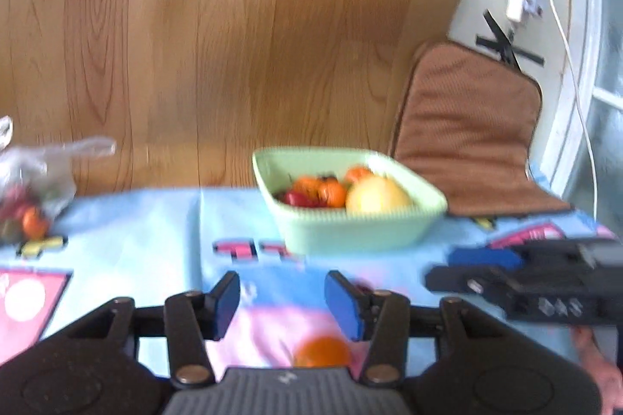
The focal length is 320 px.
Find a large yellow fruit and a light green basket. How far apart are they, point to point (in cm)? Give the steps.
Large yellow fruit: pixel (378, 196), depth ≈ 27.7 cm
Light green basket: pixel (347, 239), depth ≈ 26.2 cm
Offset across the image ≈ 4.7 cm
Depth offset = 27.7 - 26.2 = 1.5 cm
Total distance = √(offset across the image² + depth offset²) = √(4.7² + 1.5²) = 4.9 cm
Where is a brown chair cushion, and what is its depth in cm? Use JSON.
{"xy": [472, 132], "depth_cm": 47.4}
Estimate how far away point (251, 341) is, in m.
0.189
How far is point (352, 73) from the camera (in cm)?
40.2
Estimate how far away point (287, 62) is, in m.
0.371
